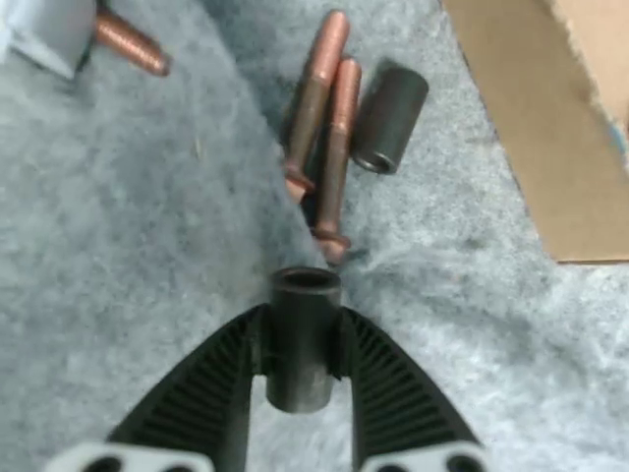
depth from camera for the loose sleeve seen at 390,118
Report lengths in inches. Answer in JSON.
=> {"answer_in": 6.1}
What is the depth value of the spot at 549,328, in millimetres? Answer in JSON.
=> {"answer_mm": 177}
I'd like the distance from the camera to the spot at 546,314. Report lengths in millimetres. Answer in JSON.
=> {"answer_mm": 178}
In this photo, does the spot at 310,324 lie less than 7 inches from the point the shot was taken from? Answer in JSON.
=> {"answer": true}
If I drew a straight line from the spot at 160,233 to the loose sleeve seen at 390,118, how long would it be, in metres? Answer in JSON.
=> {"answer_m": 0.088}
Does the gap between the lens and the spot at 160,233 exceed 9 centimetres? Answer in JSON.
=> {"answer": true}
